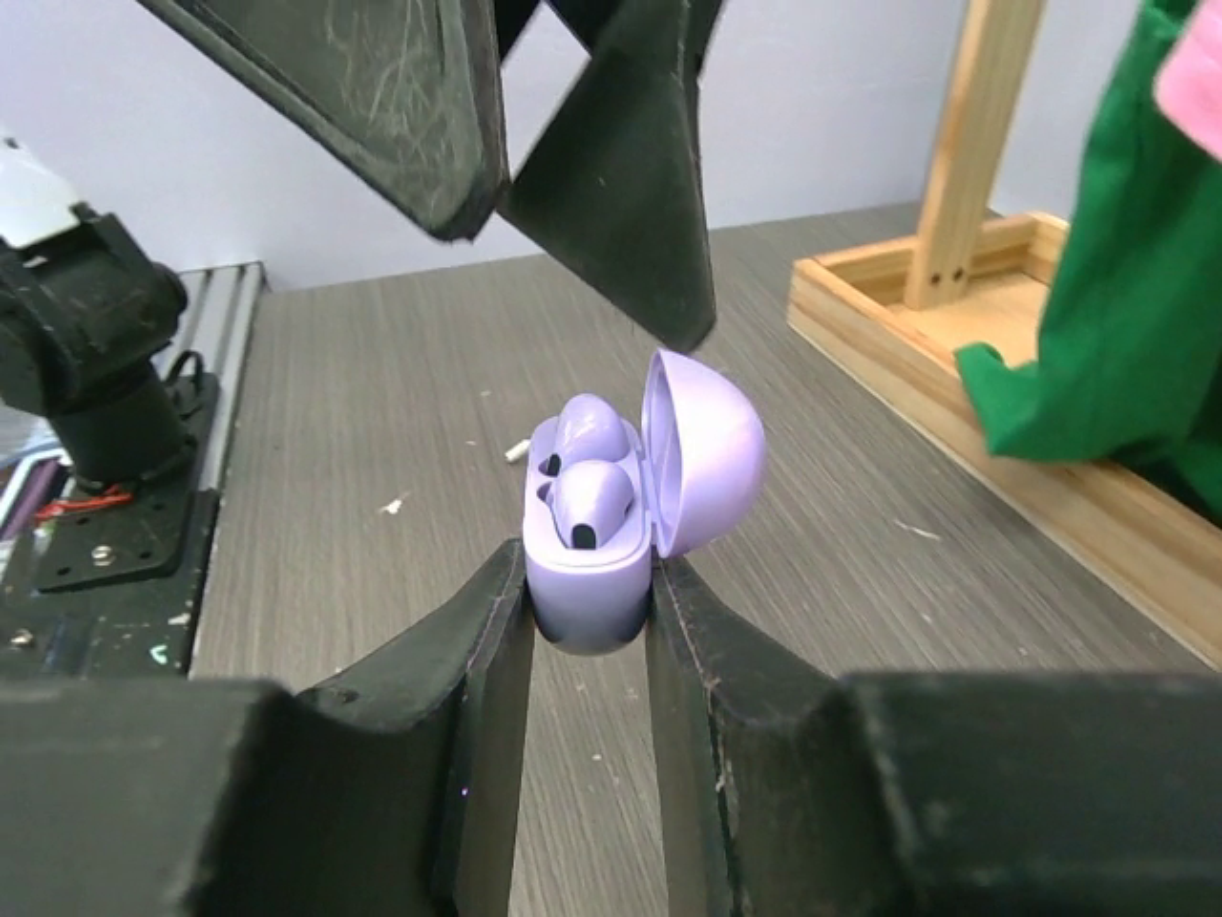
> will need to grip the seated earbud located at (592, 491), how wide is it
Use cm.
Looks like 1.3 centimeters.
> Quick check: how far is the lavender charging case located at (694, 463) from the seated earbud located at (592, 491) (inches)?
Straight line: 0.6 inches.
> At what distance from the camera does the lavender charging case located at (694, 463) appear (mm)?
Estimated at 111 millimeters.
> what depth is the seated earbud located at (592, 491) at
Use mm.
It's about 115 millimeters away.
